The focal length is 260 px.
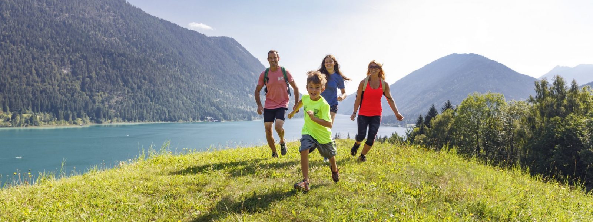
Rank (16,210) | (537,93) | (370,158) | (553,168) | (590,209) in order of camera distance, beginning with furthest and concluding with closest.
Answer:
(537,93)
(553,168)
(370,158)
(590,209)
(16,210)

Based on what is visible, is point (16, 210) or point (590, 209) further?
point (590, 209)

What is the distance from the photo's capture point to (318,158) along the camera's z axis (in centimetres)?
675

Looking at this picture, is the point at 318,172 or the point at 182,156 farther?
the point at 182,156

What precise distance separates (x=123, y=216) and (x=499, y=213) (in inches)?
201

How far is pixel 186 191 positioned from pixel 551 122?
3748 centimetres

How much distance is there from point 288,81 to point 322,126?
259 centimetres

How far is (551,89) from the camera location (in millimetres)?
34250

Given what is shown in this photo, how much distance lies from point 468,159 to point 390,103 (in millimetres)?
3720

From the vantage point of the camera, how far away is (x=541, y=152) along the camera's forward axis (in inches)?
1017

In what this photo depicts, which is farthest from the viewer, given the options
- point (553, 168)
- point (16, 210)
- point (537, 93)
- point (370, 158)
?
point (537, 93)

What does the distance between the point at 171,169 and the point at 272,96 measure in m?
2.85

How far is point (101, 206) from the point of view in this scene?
3.55 meters

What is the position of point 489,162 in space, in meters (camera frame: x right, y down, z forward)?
(6.05, 1.64, 8.09)

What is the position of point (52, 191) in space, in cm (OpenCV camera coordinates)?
(-373, 124, 393)

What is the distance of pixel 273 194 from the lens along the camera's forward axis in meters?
4.05

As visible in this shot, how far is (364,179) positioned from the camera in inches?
192

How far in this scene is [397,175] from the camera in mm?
5098

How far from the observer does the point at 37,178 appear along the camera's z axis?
4844 millimetres

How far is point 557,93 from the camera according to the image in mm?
33938

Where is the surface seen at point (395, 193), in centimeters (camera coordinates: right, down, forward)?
(163, 136, 425)

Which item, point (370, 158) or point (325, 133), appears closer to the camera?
point (325, 133)

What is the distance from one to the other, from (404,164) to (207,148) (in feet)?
20.4
